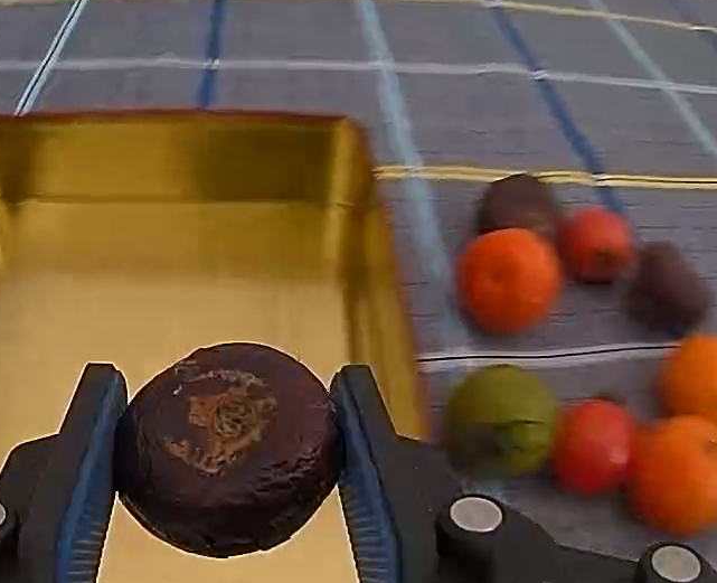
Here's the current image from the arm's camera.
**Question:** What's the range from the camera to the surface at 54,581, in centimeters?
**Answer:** 6.8 cm

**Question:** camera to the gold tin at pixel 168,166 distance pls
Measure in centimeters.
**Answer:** 28.0 cm

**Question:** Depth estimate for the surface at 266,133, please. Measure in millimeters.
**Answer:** 273 mm

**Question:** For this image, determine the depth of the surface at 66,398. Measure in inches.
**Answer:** 8.8 in

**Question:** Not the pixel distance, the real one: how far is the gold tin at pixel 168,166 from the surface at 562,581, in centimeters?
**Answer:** 24.8 cm

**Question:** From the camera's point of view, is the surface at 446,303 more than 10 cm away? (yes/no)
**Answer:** Yes

